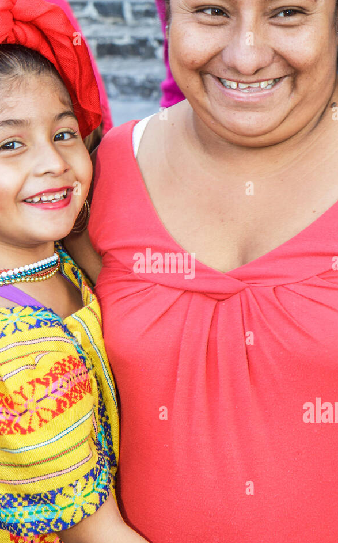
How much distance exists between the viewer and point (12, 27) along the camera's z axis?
1.67 metres

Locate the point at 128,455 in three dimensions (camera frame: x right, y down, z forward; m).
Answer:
(-0.09, 0.42, 1.74)

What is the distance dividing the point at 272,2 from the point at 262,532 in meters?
1.06

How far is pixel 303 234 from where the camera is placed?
1.59 m

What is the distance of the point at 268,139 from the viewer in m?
1.68

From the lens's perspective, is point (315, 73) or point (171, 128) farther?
point (171, 128)

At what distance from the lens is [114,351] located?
1699mm

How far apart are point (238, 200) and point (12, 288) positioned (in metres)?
0.54

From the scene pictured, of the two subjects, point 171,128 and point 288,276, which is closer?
point 288,276

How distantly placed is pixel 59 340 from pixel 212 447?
15.2 inches

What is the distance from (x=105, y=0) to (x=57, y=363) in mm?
7172

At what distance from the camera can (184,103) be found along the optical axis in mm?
1958

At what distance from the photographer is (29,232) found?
1736mm

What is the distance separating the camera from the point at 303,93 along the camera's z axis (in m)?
1.60

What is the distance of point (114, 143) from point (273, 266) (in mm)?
598

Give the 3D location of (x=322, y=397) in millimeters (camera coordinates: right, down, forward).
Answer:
(306, 252, 1539)

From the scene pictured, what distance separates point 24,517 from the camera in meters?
1.48

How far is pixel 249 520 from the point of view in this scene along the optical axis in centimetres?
158

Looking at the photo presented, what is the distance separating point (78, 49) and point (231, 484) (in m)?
1.03

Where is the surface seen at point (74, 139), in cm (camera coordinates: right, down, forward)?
(-22, -31, 182)
